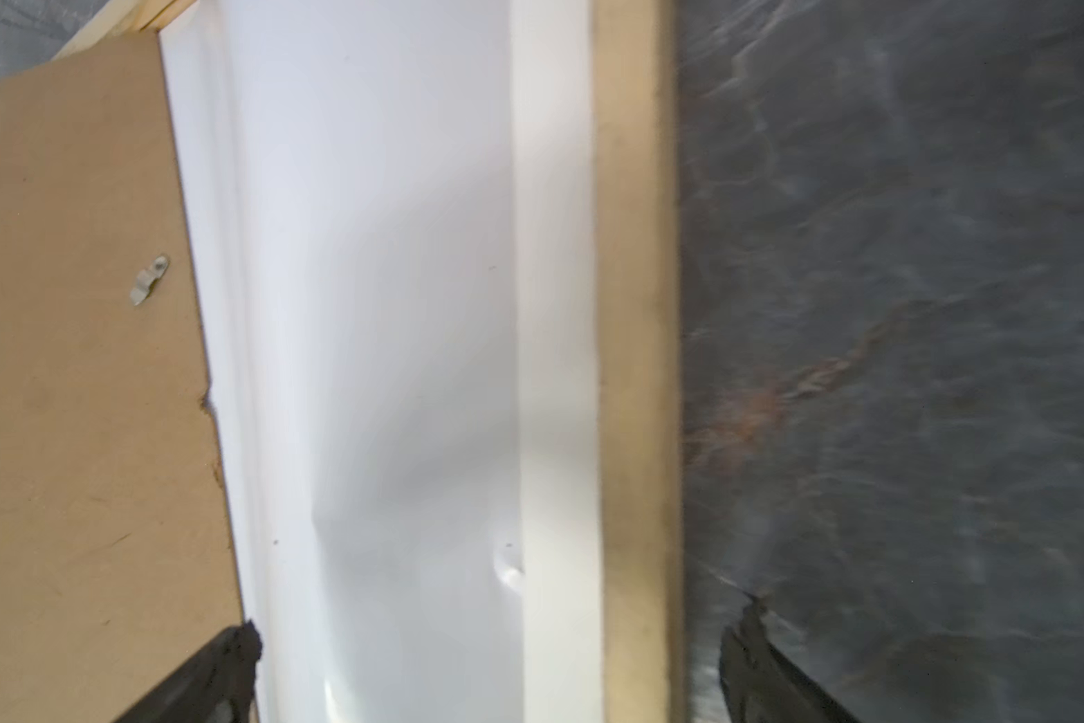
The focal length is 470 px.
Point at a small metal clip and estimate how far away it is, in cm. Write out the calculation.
Position in the image: (149, 275)
Opposite edges: (131, 301), (164, 255)
Apparent size = √((164 − 131)² + (301 − 255)²) = 57 px
Real size ≈ 2.3 cm
Distance from the camera = focal length × real size ÷ apparent size = 470 × 2.3 ÷ 57 = 19.0 cm
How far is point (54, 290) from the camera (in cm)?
20.2
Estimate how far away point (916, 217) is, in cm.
9.1
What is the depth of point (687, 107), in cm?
11.1
